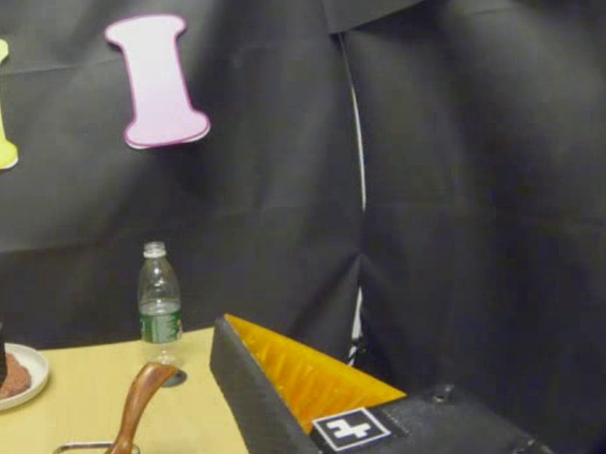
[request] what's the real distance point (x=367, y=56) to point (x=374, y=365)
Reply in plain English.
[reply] Looks like 0.820 m.
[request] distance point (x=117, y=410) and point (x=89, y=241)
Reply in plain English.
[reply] Somewhere around 0.390 m.
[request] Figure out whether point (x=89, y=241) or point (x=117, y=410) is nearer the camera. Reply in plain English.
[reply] Point (x=117, y=410) is closer to the camera.
